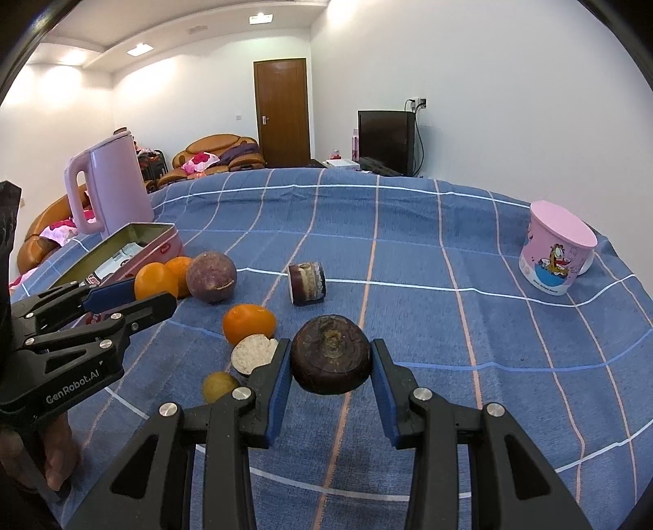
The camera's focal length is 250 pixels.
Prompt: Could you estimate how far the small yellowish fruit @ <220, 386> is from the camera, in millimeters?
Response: 130 millimeters

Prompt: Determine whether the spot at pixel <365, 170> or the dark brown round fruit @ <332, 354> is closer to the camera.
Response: The dark brown round fruit @ <332, 354>

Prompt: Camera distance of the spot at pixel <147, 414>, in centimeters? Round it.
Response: 12 centimeters

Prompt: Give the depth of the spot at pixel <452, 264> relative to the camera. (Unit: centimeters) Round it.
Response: 26 centimeters

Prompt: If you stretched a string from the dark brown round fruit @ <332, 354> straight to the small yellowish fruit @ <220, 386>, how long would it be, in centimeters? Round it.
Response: 8 centimeters

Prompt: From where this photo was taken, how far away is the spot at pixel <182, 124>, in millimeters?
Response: 2944 millimeters

